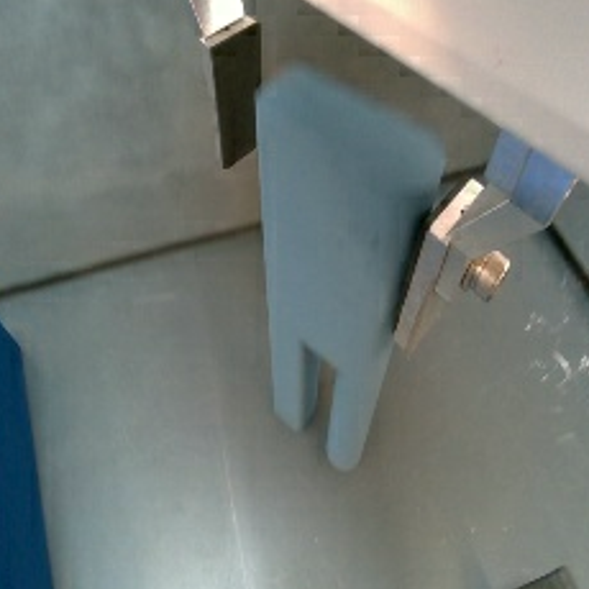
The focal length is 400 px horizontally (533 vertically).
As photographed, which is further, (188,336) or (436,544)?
(188,336)

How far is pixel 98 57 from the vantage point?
0.255m

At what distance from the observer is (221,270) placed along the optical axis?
27.8cm

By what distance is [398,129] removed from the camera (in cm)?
10.5

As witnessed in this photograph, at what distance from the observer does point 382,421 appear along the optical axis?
0.746 ft

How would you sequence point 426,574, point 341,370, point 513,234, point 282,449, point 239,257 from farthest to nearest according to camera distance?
point 239,257
point 282,449
point 426,574
point 341,370
point 513,234

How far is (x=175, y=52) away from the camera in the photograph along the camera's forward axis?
26.3 centimetres

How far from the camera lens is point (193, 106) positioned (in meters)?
0.271

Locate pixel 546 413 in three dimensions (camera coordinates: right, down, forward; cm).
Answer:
(14.5, 5.1, 23.0)

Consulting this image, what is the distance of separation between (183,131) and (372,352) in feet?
0.630

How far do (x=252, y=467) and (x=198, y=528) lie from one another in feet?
0.116

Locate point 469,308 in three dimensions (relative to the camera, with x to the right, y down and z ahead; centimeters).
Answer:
(11.5, 0.7, 26.4)

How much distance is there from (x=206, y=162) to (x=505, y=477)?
234 millimetres

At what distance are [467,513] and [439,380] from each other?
0.058 m

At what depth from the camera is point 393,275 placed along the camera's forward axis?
118 mm

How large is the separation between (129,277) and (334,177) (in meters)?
0.209

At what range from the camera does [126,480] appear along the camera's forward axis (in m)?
0.211

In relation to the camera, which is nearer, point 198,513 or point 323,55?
point 198,513

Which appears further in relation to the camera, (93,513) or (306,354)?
(93,513)

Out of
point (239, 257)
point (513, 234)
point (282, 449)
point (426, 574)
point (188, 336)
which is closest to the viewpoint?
point (513, 234)

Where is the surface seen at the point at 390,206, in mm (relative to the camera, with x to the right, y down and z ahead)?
(24, -17, 102)

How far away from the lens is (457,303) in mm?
266

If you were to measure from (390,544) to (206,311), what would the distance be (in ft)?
0.493
